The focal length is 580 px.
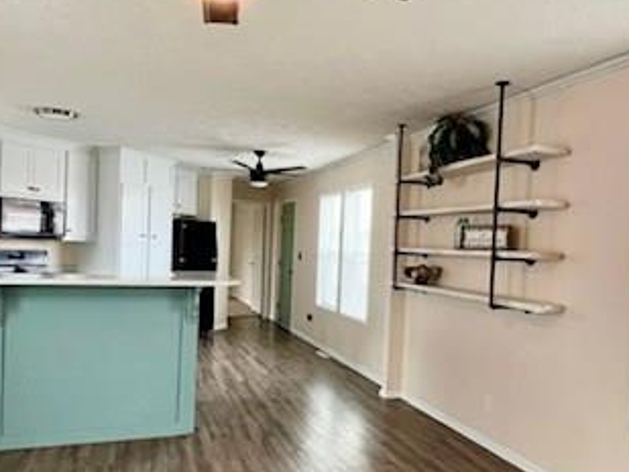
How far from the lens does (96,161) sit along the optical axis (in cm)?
656

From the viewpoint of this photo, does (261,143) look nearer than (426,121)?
No

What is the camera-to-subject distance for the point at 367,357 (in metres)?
6.14

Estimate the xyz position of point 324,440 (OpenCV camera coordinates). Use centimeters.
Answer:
(7, 145, 403)

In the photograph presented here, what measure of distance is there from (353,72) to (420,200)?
73.5 inches

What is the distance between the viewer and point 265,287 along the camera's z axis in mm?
10500

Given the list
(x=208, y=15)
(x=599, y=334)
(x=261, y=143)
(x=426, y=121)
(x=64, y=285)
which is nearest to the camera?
(x=208, y=15)

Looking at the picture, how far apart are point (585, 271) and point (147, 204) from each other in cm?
495

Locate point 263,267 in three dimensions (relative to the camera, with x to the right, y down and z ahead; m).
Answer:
(-0.92, 0.60, 10.68)

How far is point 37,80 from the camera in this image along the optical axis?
12.9ft

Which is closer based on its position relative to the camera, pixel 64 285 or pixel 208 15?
pixel 208 15

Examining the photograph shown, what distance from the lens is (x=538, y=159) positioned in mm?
3582

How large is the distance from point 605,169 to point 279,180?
22.1ft

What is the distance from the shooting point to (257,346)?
24.6 ft

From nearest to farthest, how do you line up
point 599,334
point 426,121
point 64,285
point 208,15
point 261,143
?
point 208,15
point 599,334
point 64,285
point 426,121
point 261,143

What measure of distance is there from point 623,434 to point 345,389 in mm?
2959

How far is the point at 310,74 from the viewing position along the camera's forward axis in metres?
3.53

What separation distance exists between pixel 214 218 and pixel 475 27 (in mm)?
6161

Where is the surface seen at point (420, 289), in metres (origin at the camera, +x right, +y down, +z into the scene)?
(0.86, 0.45, 4.70)

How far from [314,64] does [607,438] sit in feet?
8.42

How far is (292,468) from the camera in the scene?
3.49 metres

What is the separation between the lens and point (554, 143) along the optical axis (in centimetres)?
348

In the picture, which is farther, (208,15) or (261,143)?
(261,143)
